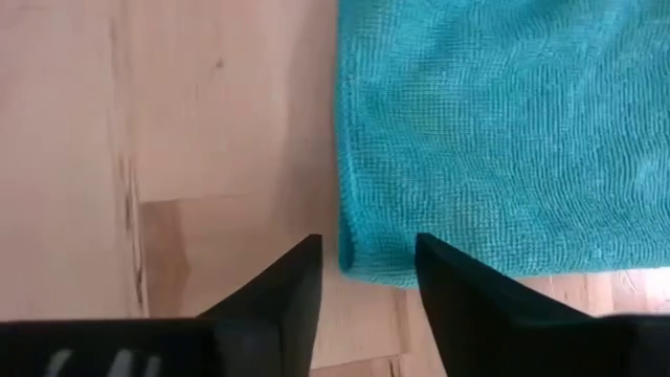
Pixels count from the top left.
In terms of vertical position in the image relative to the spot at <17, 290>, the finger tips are further up.
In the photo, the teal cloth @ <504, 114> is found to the right of the gripper.
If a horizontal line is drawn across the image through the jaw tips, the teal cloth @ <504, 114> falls above it.
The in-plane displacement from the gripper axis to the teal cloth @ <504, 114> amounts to 5.2 cm to the right and 3.7 cm up.
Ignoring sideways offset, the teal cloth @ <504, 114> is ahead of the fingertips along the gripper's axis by 3.3 cm.
